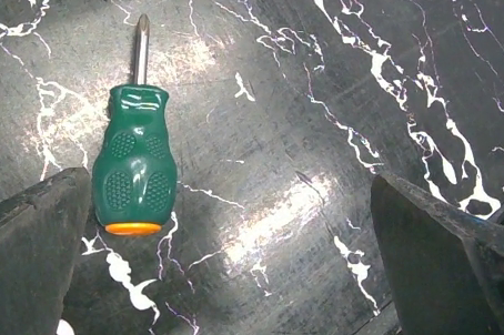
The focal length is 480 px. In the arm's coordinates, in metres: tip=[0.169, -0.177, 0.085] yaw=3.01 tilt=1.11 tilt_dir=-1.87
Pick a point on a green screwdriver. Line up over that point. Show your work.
Green screwdriver: pixel (134, 172)
Where the gripper would land: (178, 194)
Offset right in the picture ≈ -0.024 m
Offset up in the picture ≈ 0.006 m
Picture right, in the arm's axes = (cos(yaw), sin(yaw)) = (cos(3.01), sin(3.01)) = (-0.991, 0.131)
Picture up, in the arm's axes = (-sin(yaw), cos(yaw)) = (-0.131, -0.991)
Move = offset right × picture right + offset up × picture up = -0.024 × (-0.991, 0.131) + 0.006 × (-0.131, -0.991) = (0.023, -0.009) m
Target = tip + move = (0.169, -0.177) + (0.023, -0.009) = (0.192, -0.186) m
Length of the move = √(0.023² + (-0.009)²) = 0.025 m
Lined up before the move (within 0.02 m)? 0.025 ≥ 0.02, so no
